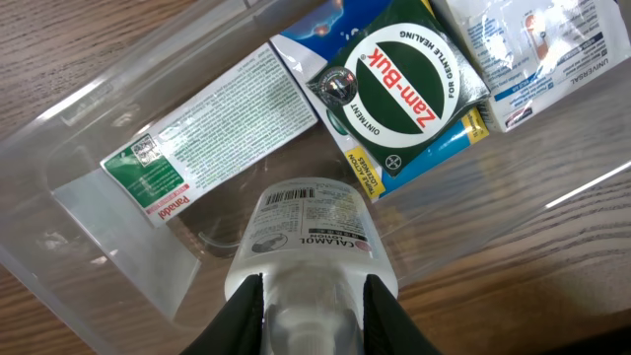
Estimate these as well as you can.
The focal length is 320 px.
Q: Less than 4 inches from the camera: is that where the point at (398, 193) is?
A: no
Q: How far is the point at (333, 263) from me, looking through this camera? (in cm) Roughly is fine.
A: It's roughly 10 centimetres from the lens.
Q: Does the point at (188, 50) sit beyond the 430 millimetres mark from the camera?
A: no
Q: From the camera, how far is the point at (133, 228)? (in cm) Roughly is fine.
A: Depth: 18 centimetres.
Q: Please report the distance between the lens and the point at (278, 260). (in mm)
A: Around 104 millimetres.
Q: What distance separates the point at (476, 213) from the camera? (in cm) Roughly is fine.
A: It's roughly 24 centimetres from the lens.
